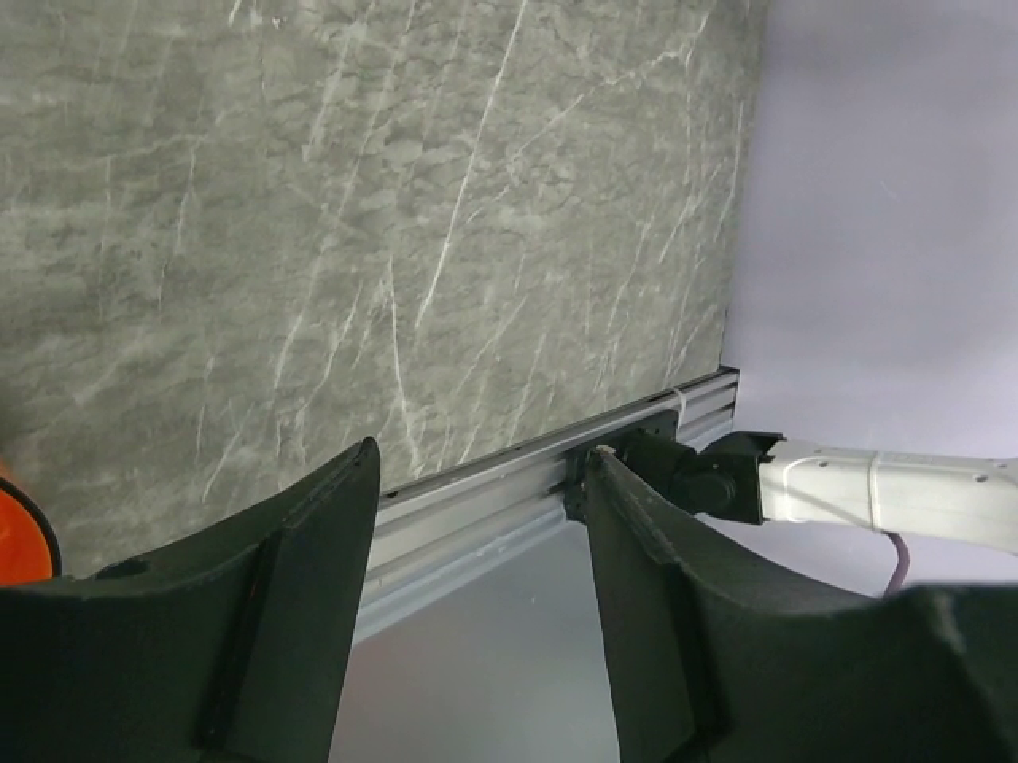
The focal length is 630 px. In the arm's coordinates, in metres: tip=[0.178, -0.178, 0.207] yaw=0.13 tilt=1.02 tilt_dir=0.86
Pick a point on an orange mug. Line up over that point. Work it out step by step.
Orange mug: at (29, 555)
Spot straight below the gripper: (145, 344)
Error right in the picture ≈ -0.067 m
Error up in the picture ≈ -0.045 m
Picture right, in the arm's axes = (cos(yaw), sin(yaw)) = (cos(0.13), sin(0.13)) = (0.992, 0.130)
Picture up, in the arm's axes = (-sin(yaw), cos(yaw)) = (-0.130, 0.992)
Move = error right × picture right + error up × picture up = -0.067 × (0.992, 0.130) + (-0.045) × (-0.130, 0.992) = (-0.061, -0.053) m
New position = tip + move = (0.178, -0.178) + (-0.061, -0.053) = (0.117, -0.231) m
Length of the move = √((-0.061)² + (-0.053)²) = 0.081 m
Lined up already (within 0.02 m)? 0.081 ≥ 0.02, so no
